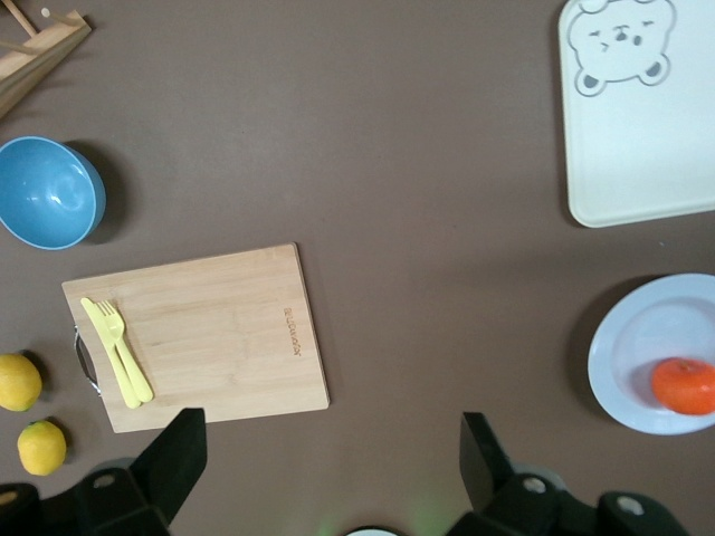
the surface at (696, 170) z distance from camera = 515 mm
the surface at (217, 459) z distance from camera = 656 mm
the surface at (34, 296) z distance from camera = 608 mm
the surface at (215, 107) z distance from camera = 531 mm
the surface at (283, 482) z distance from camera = 660 mm
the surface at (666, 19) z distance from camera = 479 mm
